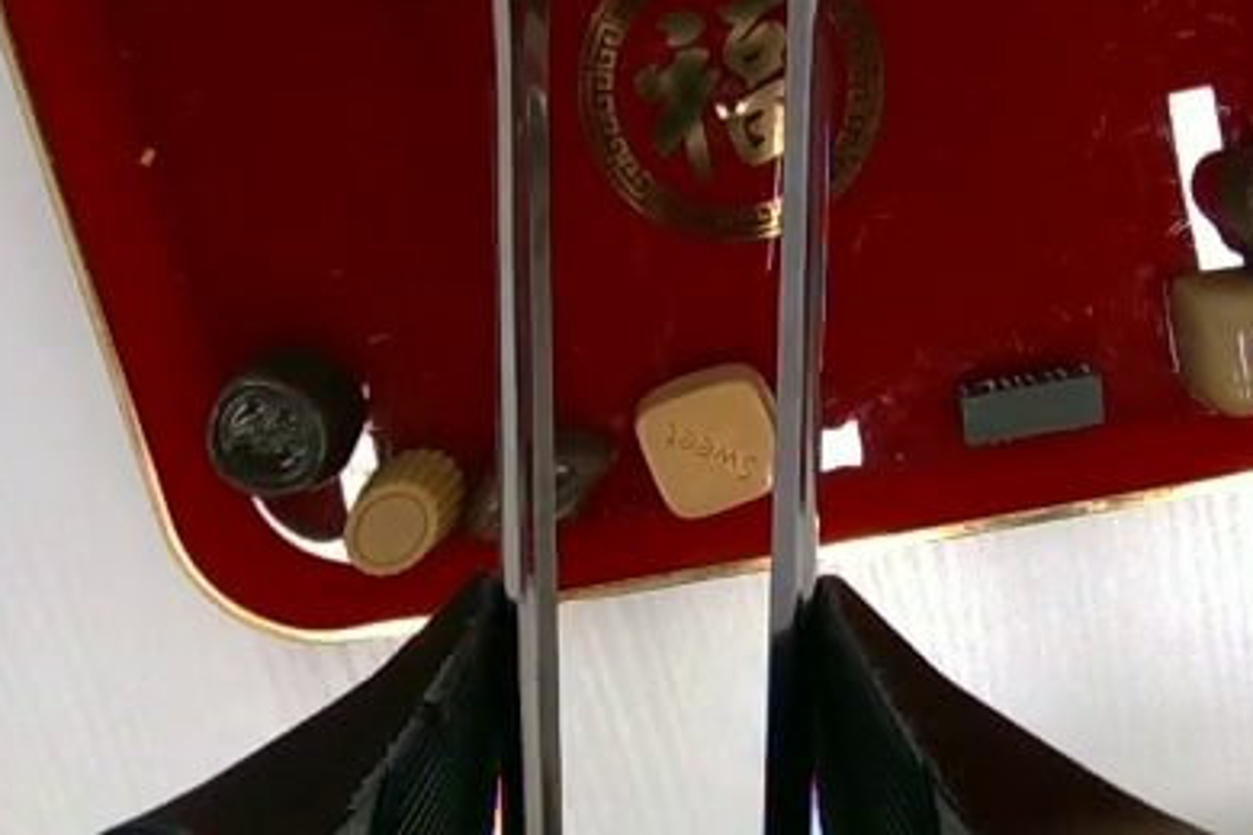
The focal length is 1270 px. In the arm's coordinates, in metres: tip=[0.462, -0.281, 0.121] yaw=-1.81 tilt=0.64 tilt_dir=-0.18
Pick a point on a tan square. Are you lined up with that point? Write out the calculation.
Tan square: at (705, 425)
Spot straight below the gripper: (682, 444)
Offset right in the picture ~ 0.004 m
Offset up in the picture ~ 0.003 m
Picture right, in the arm's axes = (cos(yaw), sin(yaw)) = (cos(-1.81), sin(-1.81)) = (-0.237, -0.972)
Picture up, in the arm's axes = (-sin(yaw), cos(yaw)) = (0.972, -0.237)
Move = offset right * picture right + offset up * picture up = 0.004 * (-0.237, -0.972) + 0.003 * (0.972, -0.237) = (0.002, -0.005) m
Goal = tip + move = (0.462, -0.281) + (0.002, -0.005) = (0.464, -0.286) m
Length of the move = sqrt(0.002**2 + (-0.005)**2) = 0.005 m
Lined up (within 0.02 m)? 0.005 < 0.02, so yes
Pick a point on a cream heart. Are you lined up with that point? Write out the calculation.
Cream heart: at (1248, 329)
Spot straight below the gripper: (682, 444)
Offset right in the picture ~ 0.101 m
Offset up in the picture ~ 0.022 m
Picture right, in the arm's axes = (cos(yaw), sin(yaw)) = (cos(-1.81), sin(-1.81)) = (-0.237, -0.972)
Picture up, in the arm's axes = (-sin(yaw), cos(yaw)) = (0.972, -0.237)
Move = offset right * picture right + offset up * picture up = 0.101 * (-0.237, -0.972) + 0.022 * (0.972, -0.237) = (-0.003, -0.103) m
Goal = tip + move = (0.462, -0.281) + (-0.003, -0.103) = (0.459, -0.384) m
Length of the move = sqrt((-0.003)**2 + (-0.103)**2) = 0.103 m
Lined up (within 0.02 m)? 0.103 >= 0.02, so no
